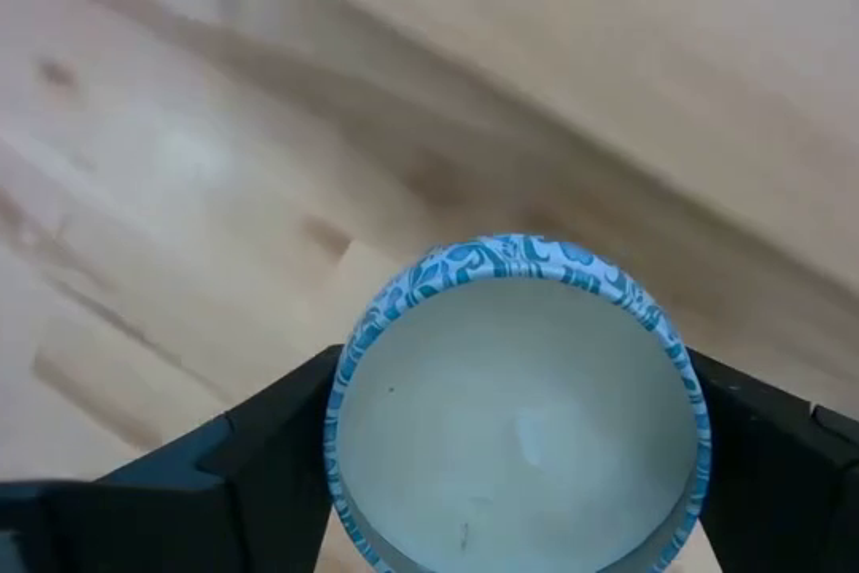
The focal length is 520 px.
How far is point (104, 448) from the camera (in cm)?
23.1
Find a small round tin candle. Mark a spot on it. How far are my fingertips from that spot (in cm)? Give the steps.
Where the fingertips would meet: at (515, 370), depth: about 10.9 cm
Small round tin candle: at (519, 405), depth: about 8.2 cm
Ahead = object depth - fingertip depth = 8.2 - 10.9 = -2.7 cm
Right of the fingertips: about -0.2 cm
Down from the fingertips: about 0.1 cm
Straight-line distance = sqrt(ahead^2 + right^2 + down^2) = sqrt((-2.7)^2 + (-0.2)^2 + 0.1^2) = 2.7 cm
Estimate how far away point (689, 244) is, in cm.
17.2
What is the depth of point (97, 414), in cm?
23.1
